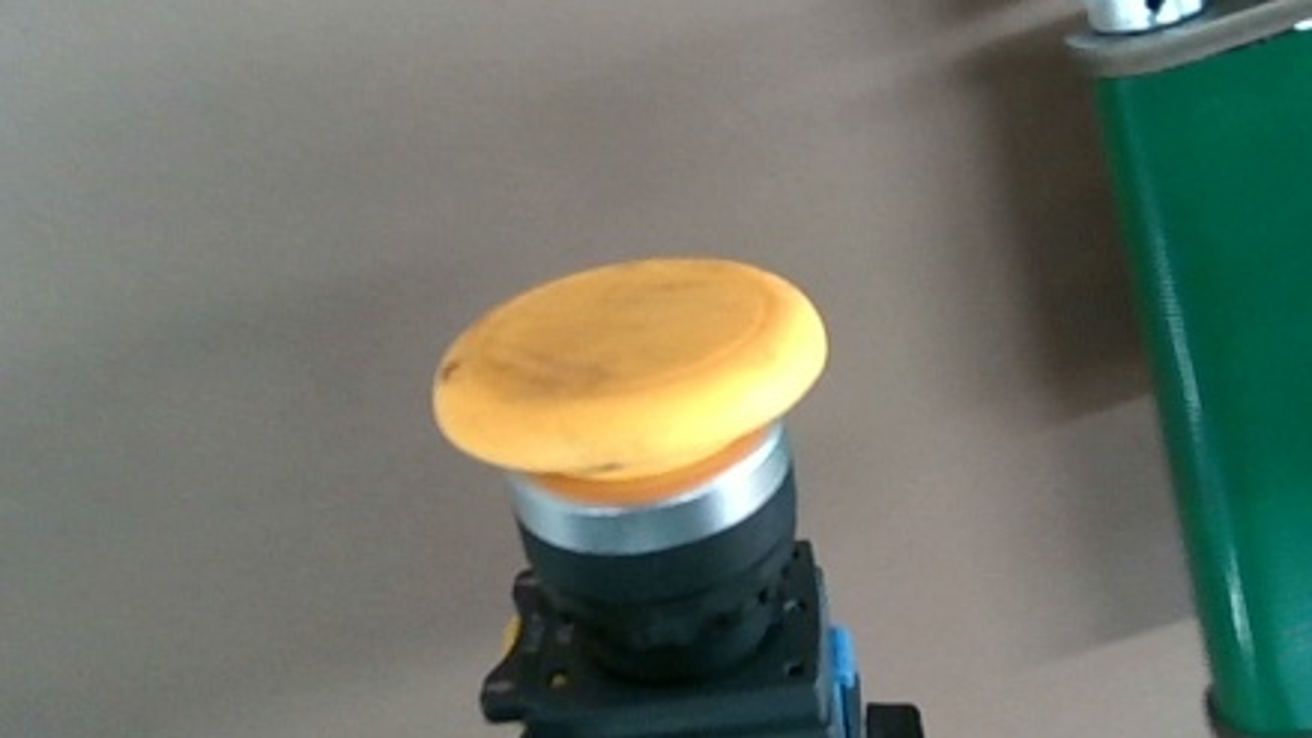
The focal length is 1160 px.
> what is distance of the yellow button to the camera
a: 25.3 cm
b: 16.4 cm
c: 38.8 cm
d: 10.7 cm
d: 10.7 cm
> 9 cm: is the yellow button wider than that?
a: Yes
b: No
b: No
